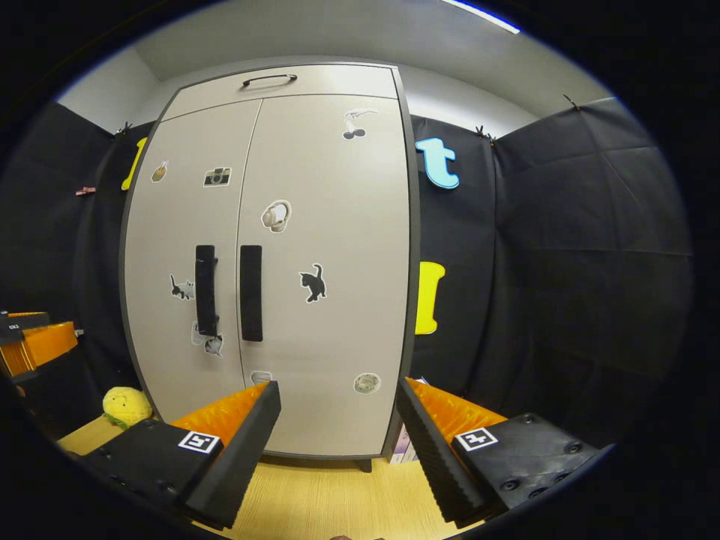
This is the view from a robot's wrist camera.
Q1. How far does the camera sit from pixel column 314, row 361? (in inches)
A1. 13.4 inches

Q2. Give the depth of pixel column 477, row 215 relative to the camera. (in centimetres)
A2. 92.8 centimetres

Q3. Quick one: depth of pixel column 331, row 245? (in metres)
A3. 0.336 metres

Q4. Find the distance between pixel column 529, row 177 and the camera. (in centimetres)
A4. 78.3 centimetres

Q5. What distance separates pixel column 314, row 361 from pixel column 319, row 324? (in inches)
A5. 2.7 inches

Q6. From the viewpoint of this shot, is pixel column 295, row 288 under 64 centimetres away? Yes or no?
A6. yes

